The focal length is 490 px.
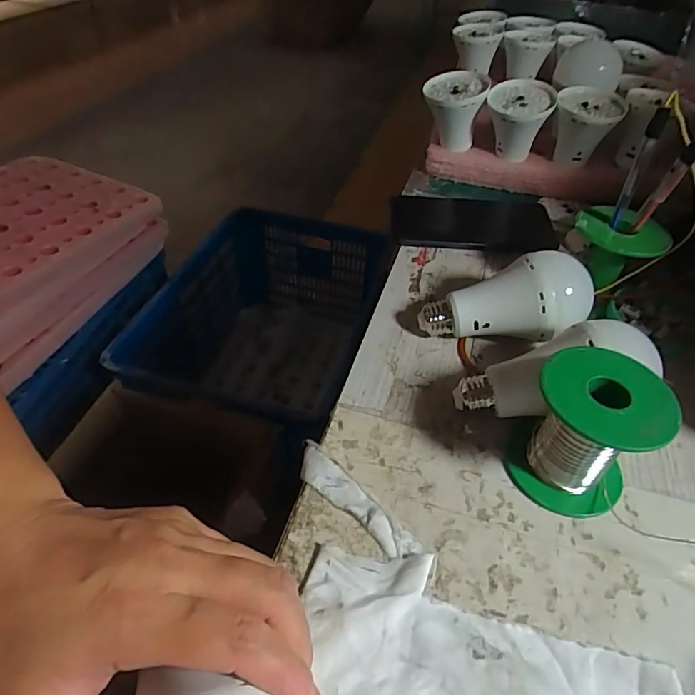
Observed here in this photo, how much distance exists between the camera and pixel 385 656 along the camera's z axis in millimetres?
223

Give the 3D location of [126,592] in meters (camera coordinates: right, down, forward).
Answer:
(-0.077, 0.085, 0.171)

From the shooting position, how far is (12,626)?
0.169 m

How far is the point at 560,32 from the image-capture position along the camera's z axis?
2.345 feet

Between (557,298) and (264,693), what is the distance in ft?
0.996

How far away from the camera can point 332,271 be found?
135.2 cm

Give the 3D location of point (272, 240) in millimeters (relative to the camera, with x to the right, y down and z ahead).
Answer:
(-202, -290, 1334)

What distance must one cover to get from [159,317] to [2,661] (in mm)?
937

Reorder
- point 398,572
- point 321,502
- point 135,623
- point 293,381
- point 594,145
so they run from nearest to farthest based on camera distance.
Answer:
point 135,623 < point 398,572 < point 321,502 < point 594,145 < point 293,381

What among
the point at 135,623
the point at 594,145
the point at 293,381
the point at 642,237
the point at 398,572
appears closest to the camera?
the point at 135,623

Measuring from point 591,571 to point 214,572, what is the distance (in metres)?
0.196

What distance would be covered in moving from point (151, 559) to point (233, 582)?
1.24 inches

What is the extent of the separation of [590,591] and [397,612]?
0.102m

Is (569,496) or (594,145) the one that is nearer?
(569,496)

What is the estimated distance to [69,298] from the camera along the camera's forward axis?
89.4cm

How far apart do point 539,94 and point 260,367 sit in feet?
3.142

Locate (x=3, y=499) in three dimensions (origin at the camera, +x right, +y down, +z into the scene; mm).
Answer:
(-144, 64, 207)

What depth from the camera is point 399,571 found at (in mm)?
248

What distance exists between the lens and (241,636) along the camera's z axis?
167mm

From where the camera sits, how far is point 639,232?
379 millimetres

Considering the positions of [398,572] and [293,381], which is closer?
[398,572]

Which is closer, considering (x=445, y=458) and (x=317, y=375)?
(x=445, y=458)

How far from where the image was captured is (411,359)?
36.2cm
